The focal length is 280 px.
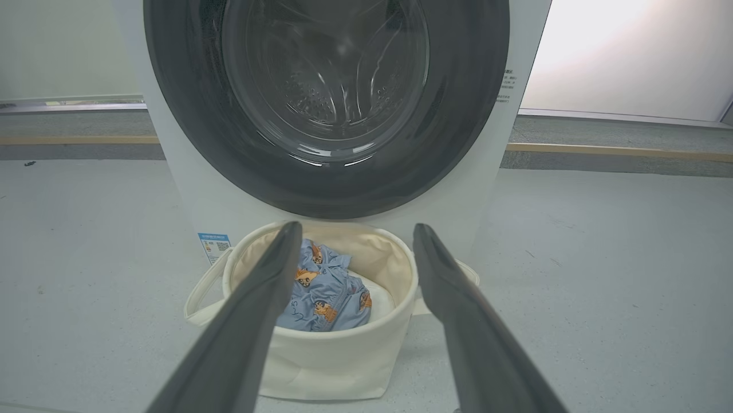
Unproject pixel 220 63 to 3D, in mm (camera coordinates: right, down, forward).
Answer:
(-219, -214, 426)

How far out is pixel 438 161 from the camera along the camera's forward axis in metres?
0.449

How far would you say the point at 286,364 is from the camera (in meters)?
0.410

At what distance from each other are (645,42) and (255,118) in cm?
186.9

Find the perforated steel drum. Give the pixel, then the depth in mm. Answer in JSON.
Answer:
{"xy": [312, 98], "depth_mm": 489}

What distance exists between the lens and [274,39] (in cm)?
43.7

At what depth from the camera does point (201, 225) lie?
606 mm

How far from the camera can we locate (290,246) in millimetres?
93

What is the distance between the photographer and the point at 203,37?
15.44 inches

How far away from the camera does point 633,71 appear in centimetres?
135.4

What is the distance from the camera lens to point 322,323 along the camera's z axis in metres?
0.445

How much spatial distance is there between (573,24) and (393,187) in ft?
4.771

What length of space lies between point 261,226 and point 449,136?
417mm

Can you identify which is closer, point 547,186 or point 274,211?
point 274,211

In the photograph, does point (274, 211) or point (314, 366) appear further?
point (274, 211)

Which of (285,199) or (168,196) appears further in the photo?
(168,196)

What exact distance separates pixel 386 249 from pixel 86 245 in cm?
90.1

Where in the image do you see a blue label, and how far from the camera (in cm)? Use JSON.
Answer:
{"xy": [214, 243], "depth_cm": 63.6}

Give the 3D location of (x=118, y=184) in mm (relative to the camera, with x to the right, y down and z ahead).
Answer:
(-978, -74, 1103)
